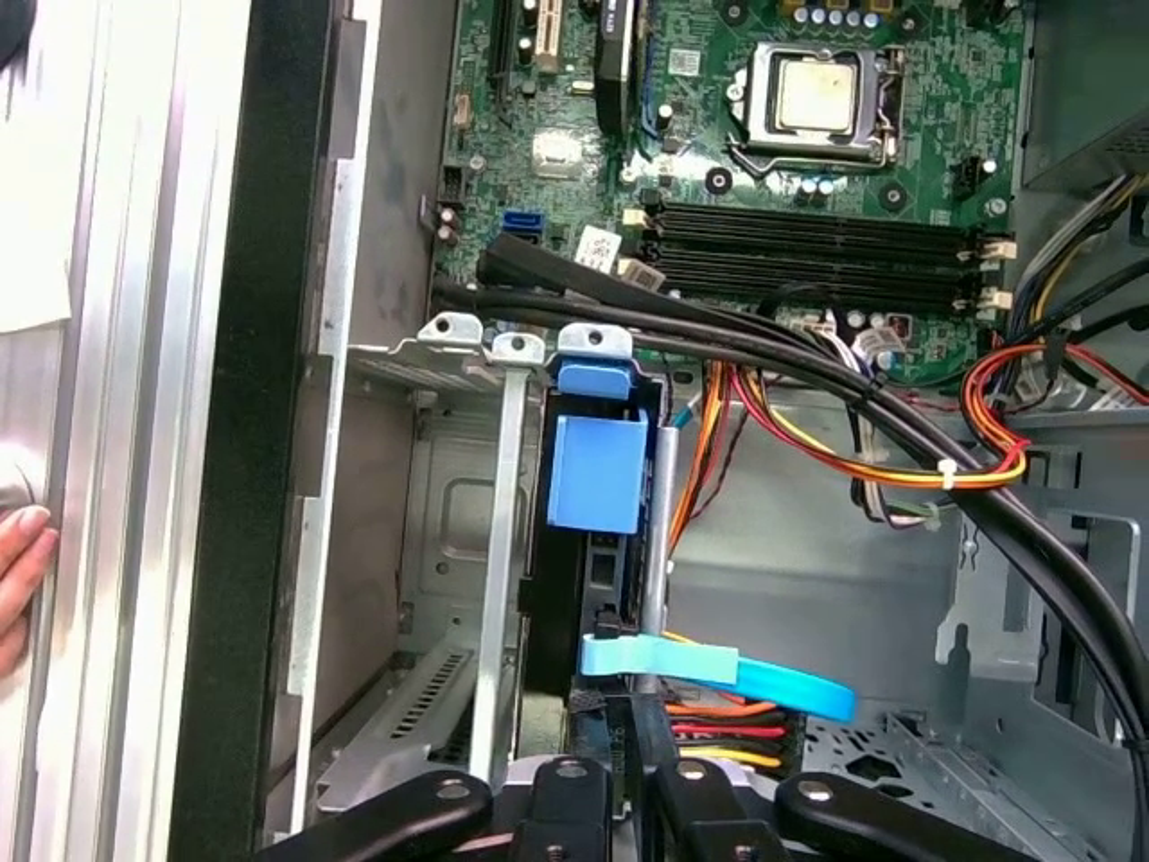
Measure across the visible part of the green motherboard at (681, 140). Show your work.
Real size ~ 24.4 cm
Edges: (447, 140), (1013, 140)
Apparent size = 1013 - 447 = 566 px
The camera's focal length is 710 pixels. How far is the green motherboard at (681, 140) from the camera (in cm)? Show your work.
Distance from the camera = focal length * real size / apparent size = 710 * 24.4 / 566 = 30.6 cm
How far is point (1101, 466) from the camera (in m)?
0.234
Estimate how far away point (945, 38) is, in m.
0.302
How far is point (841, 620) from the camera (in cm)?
31.7
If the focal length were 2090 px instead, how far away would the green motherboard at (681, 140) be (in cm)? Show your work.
Distance from the camera = focal length * real size / apparent size = 2090 * 24.4 / 566 = 90.1 cm
